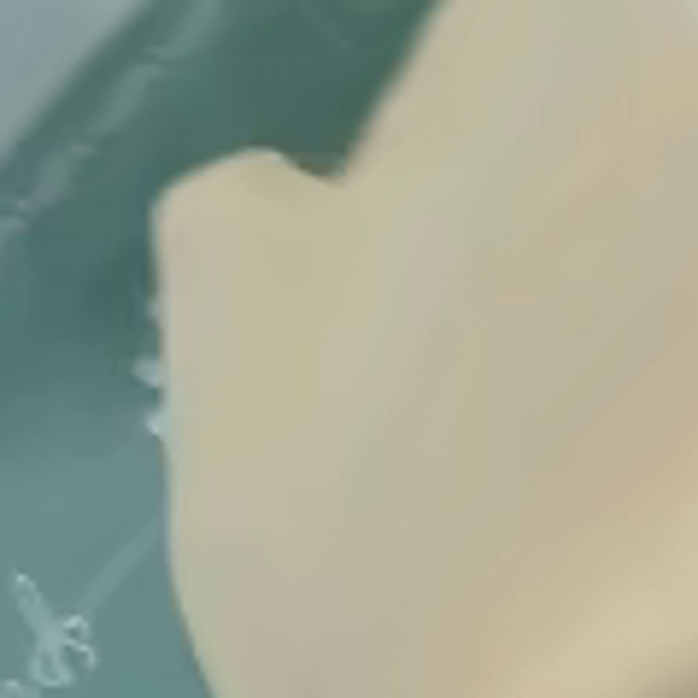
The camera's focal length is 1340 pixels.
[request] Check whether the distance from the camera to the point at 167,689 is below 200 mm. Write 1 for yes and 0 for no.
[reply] 0
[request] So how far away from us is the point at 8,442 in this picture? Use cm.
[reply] Approximately 52.0 cm.
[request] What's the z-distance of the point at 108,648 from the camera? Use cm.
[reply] Approximately 51.8 cm.
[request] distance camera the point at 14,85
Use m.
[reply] Approximately 0.514 m.
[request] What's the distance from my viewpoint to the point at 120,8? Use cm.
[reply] Approximately 50.2 cm.
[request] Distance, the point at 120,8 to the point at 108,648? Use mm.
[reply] Approximately 240 mm.
